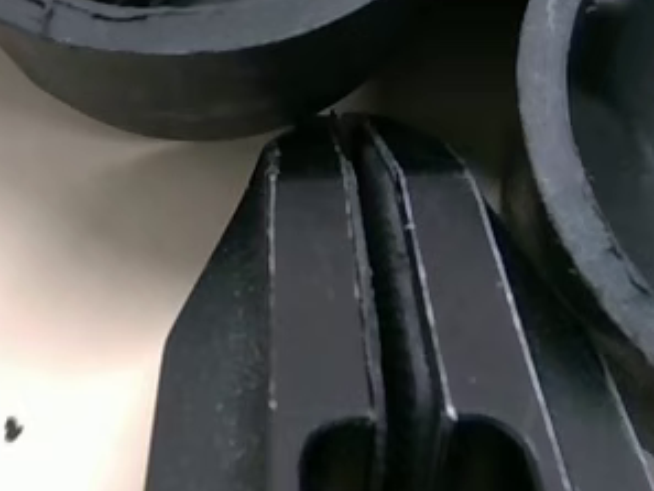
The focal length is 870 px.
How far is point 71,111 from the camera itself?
103 millimetres

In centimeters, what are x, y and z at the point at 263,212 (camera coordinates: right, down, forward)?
(-0.5, -0.3, 7.3)

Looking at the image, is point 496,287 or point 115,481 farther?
point 115,481

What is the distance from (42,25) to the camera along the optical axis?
70mm

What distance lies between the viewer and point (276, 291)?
0.065 meters

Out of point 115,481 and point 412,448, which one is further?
point 115,481

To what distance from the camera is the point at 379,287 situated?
70mm

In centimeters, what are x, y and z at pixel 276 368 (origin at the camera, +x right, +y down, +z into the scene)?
(-0.3, 0.8, 6.0)

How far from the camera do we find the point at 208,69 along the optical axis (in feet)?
0.234

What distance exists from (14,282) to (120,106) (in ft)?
0.094

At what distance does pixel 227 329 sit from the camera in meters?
0.065

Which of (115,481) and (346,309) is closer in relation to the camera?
(346,309)

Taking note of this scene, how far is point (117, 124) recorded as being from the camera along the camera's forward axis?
8.4 cm

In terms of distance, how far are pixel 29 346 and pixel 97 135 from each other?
0.085 feet

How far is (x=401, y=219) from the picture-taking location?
0.240 ft

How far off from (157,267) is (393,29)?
0.125ft

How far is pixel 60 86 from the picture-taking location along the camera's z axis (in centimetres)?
8.0

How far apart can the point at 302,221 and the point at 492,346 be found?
18 millimetres

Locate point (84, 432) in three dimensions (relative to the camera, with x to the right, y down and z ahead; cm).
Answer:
(-2.5, 1.9, 9.2)

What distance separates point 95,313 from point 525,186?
50mm
